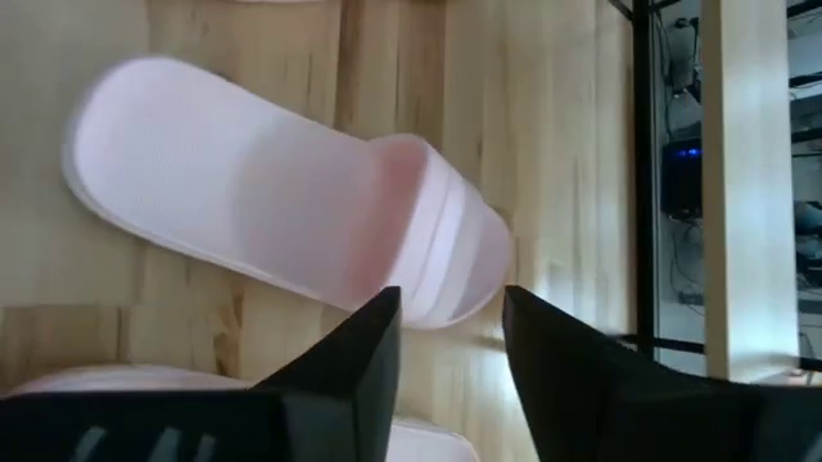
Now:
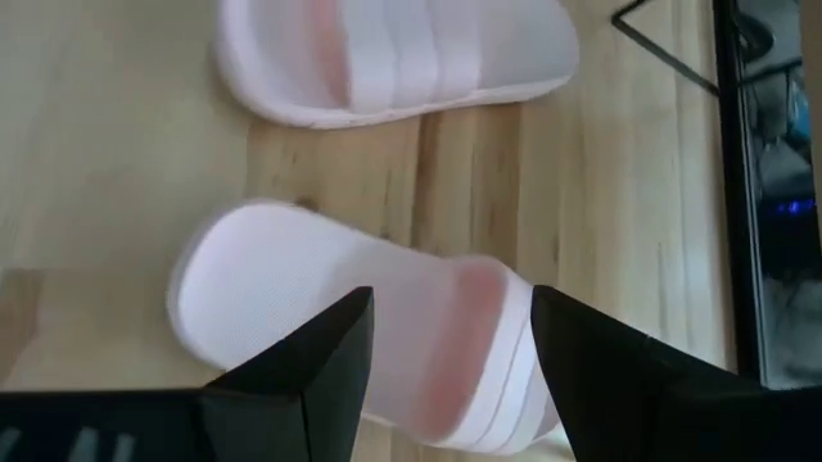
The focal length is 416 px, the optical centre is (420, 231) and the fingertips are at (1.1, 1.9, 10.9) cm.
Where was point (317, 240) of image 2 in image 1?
[233, 108]
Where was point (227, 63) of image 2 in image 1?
out of view
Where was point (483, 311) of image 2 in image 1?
[408, 186]
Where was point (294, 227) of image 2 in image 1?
[206, 91]
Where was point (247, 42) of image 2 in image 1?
out of view
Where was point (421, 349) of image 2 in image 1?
[346, 227]
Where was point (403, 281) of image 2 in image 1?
[326, 161]
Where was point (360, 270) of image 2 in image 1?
[280, 144]
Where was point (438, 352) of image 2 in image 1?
[363, 229]
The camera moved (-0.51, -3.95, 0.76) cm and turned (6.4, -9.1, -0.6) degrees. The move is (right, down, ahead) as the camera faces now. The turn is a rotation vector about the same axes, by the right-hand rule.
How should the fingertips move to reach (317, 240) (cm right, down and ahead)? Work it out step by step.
In image 1: (233, 108)
Lens distortion: small
Corrected for the turn = (233, 108) rotated by (-6.4, 9.1, 0.6) degrees = (312, 161)
Disparity in y = 161 − 240 = -79 px
Pixels from centre = 161 − 231 = -70 px
Depth = (focal length × move down − pixels from centre × move ahead) ÷ disparity = (416 × (-3.95) − (-70) × 0.76) ÷ (-79) = (-1643.2 − (-53.2)) ÷ (-79) = -1590 ÷ (-79) = 20.1 cm
Right of the camera = (x − centre x) × depth ÷ focal length = (317 − 420) × 20.1 ÷ 416 = -5.0 cm
Down from the camera = (y − centre y) × depth ÷ focal length = (240 − 231) × 20.1 ÷ 416 = 0.4 cm
From the fingertips = (right, down, depth) − fingertips = (-5.0, 0.4, 20.1) − (1.1, 1.9, 10.9) = (-6.1, -1.5, 9.2) cm
Between the fingers? no
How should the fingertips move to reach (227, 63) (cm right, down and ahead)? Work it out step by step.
In image 1: out of view, so can't triangulate
Depth by eye ≈ 18.4 cm
Right of the camera = (x − centre x) × depth ÷ focal length = (227 − 420) × 18.4 ÷ 416 = -8.5 cm
Down from the camera = (y − centre y) × depth ÷ focal length = (63 − 231) × 18.4 ÷ 416 = -7.4 cm
From the fingertips = (right, down, depth) − fingertips = (-8.5, -7.4, 18.4) − (1.1, 1.9, 10.9) = (-9.6, -9.3, 7.5) cm
Between the fingers? no
